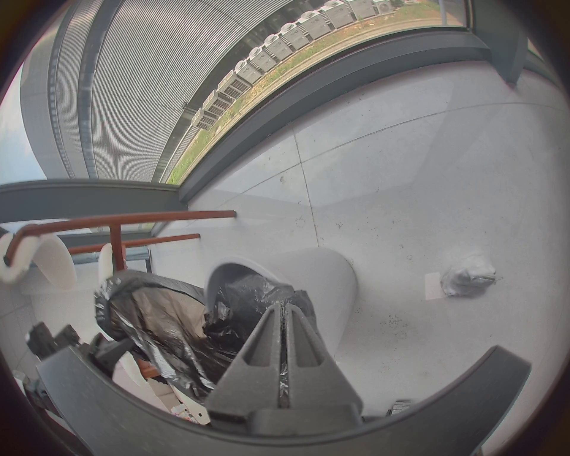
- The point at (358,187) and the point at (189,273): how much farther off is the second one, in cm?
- 53.6 cm.
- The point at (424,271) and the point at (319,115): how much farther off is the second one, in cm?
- 10.3 cm.
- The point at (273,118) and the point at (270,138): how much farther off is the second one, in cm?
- 6.4 cm.
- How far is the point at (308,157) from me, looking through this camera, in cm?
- 35.7 cm.
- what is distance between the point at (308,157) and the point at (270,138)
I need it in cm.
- 15.2 cm.
